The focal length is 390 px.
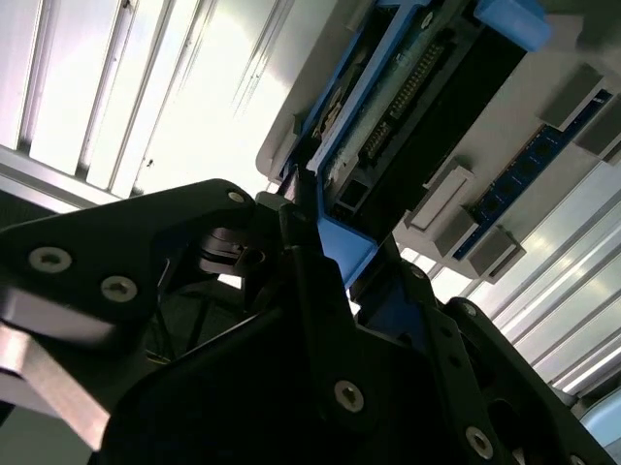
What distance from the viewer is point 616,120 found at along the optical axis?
0.239 m

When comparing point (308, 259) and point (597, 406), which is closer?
point (308, 259)

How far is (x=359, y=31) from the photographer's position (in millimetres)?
212

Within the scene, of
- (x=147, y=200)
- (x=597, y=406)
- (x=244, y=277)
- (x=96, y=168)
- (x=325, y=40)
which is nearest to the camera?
(x=147, y=200)

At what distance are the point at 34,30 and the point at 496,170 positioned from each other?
31.1cm

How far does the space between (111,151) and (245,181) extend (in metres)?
0.096

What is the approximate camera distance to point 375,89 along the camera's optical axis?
0.125 metres

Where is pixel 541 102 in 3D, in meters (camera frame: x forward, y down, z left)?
(0.246, -0.083, -0.150)

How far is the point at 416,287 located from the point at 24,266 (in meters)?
0.096

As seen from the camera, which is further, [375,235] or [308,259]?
[375,235]

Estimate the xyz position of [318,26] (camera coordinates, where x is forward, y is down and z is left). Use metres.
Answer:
(0.230, -0.123, -0.006)

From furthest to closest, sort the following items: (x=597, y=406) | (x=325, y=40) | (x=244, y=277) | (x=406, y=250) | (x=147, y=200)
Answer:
(x=597, y=406)
(x=406, y=250)
(x=325, y=40)
(x=244, y=277)
(x=147, y=200)

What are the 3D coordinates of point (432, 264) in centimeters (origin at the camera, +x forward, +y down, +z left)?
(32.0, 2.9, -10.3)

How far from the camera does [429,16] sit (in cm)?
10.7

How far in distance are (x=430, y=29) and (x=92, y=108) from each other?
0.235 metres

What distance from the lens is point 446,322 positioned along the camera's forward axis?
9.7 cm

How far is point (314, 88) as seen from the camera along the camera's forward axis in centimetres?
24.5

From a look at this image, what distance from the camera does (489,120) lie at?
251mm

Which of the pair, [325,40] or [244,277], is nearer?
[244,277]

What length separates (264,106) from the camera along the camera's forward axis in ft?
0.835

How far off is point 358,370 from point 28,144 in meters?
0.298

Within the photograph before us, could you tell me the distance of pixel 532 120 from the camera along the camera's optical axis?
25.2 cm

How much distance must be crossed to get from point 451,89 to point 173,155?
0.723 feet
